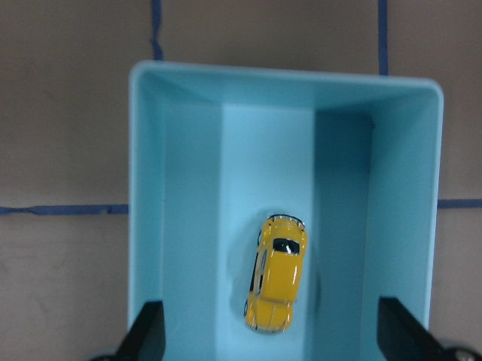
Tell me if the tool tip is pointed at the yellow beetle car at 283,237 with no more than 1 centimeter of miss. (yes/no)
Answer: No.
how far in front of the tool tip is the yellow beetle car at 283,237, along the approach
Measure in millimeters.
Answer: 177 millimeters.
